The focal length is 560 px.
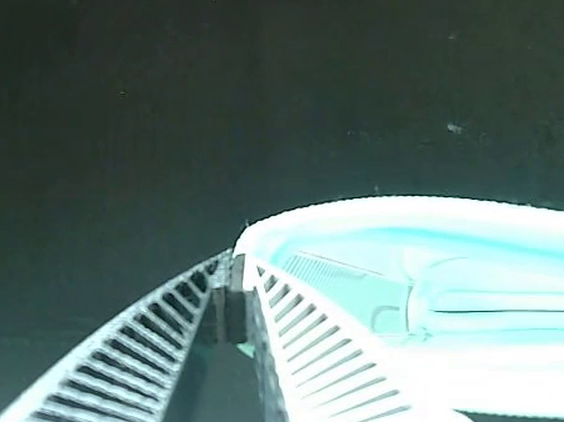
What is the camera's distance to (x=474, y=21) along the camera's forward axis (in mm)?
348

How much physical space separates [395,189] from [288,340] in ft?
0.815

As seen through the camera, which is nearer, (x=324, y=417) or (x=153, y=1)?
(x=324, y=417)

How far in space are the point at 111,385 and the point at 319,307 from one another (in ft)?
0.140

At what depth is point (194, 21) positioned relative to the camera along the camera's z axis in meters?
0.410

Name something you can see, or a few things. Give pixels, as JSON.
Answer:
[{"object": "pouch", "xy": [475, 294]}]

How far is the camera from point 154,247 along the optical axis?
38.4 cm

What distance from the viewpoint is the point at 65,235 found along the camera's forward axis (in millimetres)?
406

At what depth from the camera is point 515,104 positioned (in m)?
0.331

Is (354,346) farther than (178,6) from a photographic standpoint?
No

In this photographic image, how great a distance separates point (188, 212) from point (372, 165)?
0.418ft

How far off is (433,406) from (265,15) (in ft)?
1.147

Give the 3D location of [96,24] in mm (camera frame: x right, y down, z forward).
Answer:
(-143, -145, 434)

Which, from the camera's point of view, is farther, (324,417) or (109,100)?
(109,100)

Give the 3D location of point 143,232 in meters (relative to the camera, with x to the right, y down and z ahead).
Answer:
(-0.095, 0.015, 0.390)

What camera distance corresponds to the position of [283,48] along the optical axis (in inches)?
15.16

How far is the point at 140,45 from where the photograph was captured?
1.379 ft

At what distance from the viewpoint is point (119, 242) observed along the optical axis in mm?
393
